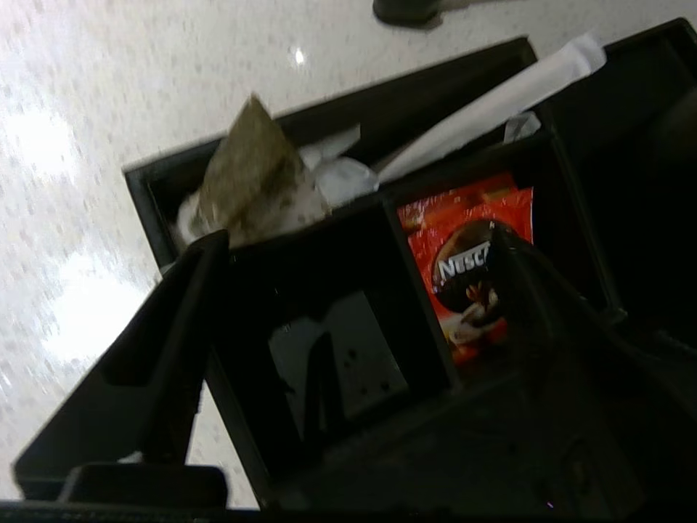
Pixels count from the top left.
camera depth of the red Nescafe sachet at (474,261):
0.21 meters
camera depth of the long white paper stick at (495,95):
0.19 meters
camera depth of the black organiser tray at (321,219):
0.16 meters
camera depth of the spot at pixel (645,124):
0.24 meters
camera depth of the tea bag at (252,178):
0.15 meters
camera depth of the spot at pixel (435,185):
0.19 meters
